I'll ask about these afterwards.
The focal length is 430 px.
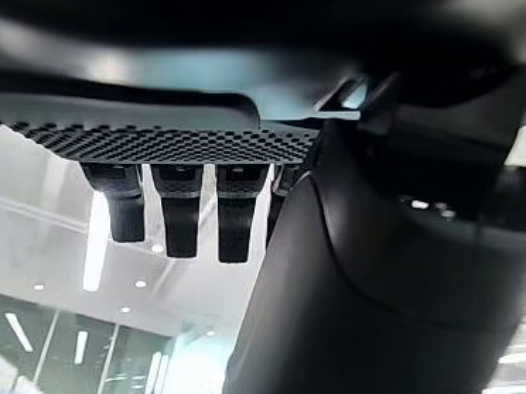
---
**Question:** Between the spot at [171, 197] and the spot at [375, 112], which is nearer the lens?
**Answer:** the spot at [375, 112]

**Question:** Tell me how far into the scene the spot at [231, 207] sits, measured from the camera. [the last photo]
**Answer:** roughly 160 millimetres

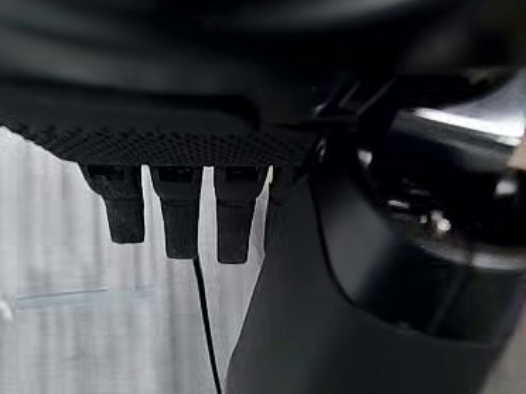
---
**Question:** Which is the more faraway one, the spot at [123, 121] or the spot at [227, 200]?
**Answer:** the spot at [227, 200]

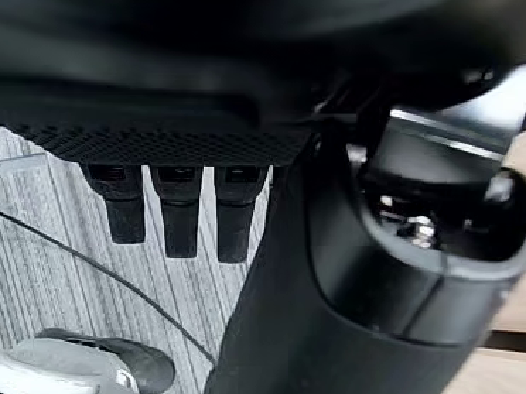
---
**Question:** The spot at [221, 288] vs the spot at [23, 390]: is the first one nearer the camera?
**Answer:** nope

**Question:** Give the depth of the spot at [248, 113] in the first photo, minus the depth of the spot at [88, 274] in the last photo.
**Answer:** -478 millimetres

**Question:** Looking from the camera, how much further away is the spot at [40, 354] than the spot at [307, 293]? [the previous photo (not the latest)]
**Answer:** roughly 473 millimetres

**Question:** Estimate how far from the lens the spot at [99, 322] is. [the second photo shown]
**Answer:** roughly 556 millimetres

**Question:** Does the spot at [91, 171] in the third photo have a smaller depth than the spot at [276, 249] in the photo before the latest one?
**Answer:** nope

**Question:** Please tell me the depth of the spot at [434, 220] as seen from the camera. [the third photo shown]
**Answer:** roughly 63 millimetres

